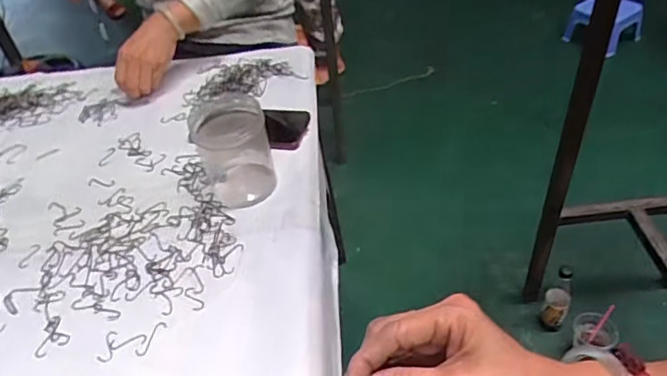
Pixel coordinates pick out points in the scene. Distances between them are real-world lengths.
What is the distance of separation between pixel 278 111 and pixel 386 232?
0.952 metres

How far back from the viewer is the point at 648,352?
54.74 inches

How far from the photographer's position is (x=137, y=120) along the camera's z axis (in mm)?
825

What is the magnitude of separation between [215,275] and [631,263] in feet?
4.133

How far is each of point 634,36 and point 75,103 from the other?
2.317 m

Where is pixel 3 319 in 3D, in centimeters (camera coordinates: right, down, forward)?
(-36.3, 14.5, 58.8)

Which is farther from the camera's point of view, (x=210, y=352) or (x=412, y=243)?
(x=412, y=243)

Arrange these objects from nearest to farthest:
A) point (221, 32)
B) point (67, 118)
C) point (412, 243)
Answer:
point (67, 118)
point (221, 32)
point (412, 243)

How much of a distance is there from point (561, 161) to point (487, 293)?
510 millimetres

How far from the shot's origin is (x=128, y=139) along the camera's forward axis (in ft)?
2.619

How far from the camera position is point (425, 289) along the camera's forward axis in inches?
68.81

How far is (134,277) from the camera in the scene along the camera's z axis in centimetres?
60.9

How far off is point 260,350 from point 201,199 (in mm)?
244

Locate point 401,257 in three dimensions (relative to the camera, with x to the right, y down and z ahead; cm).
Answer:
(21.9, 22.1, 170.8)

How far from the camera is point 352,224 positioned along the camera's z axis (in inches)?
64.30

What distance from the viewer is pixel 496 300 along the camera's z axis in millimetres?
1478

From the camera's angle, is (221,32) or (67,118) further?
(221,32)

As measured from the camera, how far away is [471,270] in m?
1.670

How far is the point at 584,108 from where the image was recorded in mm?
1028

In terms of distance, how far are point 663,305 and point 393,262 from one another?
75.1 centimetres

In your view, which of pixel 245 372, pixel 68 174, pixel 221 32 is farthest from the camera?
pixel 221 32

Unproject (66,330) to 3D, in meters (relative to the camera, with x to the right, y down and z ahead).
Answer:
(-0.284, 0.152, 0.568)

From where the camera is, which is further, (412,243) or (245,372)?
(412,243)
